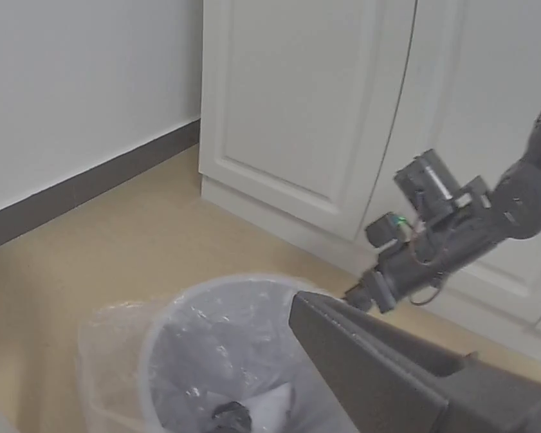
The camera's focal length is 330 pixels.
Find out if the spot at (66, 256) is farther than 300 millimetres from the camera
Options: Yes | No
Yes

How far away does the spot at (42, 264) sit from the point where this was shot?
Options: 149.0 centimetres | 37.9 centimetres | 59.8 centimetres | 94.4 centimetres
59.8 centimetres

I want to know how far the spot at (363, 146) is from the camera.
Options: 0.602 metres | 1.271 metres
0.602 metres

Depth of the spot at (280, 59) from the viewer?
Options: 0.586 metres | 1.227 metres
0.586 metres

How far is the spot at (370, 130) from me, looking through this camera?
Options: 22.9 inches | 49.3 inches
22.9 inches

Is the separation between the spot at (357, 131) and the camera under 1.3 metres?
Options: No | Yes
Yes

